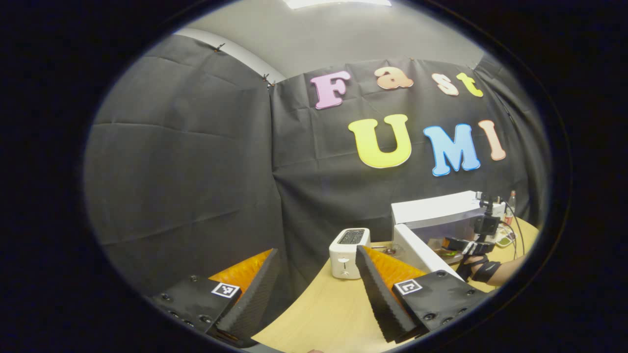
How much further from the camera does the white toaster at pixel (x=348, y=252) appear to be than the white microwave oven at pixel (x=436, y=215)?
Options: 6 inches | 3 inches | 4 inches | 9 inches
4 inches
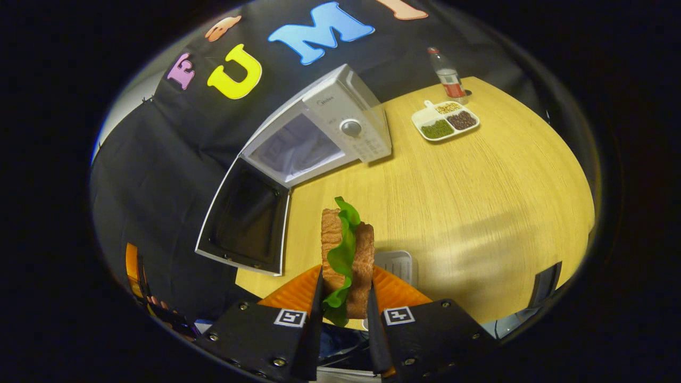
How much further from the camera does the white microwave at pixel (x=330, y=135) appear to be than the sandwich at pixel (x=346, y=256)?
Options: 10 inches | 21 inches | 44 inches | 93 inches
10 inches
